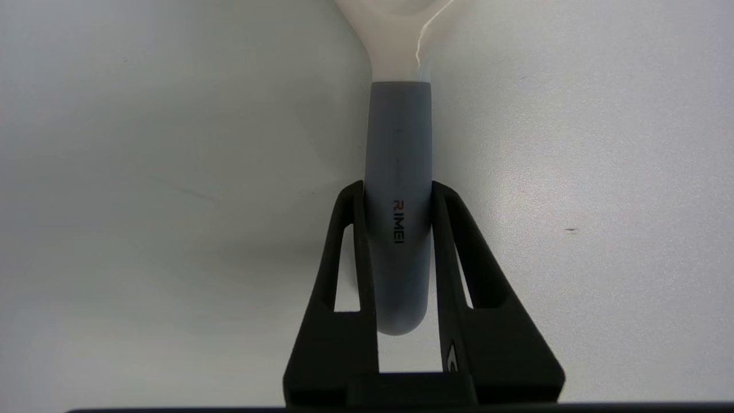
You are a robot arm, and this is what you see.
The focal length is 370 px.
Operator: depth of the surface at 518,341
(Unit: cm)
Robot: In camera coordinates, the surface at 518,341 has a depth of 6.9 cm.
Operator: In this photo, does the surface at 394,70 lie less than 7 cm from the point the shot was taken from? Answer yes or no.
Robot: No.
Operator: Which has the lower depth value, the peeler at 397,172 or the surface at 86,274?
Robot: Looking at the peeler at 397,172 and the surface at 86,274, what sits nearer the lens is the peeler at 397,172.
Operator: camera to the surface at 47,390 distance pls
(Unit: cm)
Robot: The surface at 47,390 sits 16.5 cm from the camera.
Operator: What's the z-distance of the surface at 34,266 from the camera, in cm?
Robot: The camera sees the surface at 34,266 at a depth of 14.4 cm.
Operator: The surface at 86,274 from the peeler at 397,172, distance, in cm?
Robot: Taking depth into account, the surface at 86,274 and the peeler at 397,172 are 13.1 cm apart.
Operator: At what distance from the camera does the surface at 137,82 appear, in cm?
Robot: The depth of the surface at 137,82 is 12.1 cm.
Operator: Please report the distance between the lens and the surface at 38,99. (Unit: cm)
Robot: The image puts the surface at 38,99 at a depth of 12.3 cm.
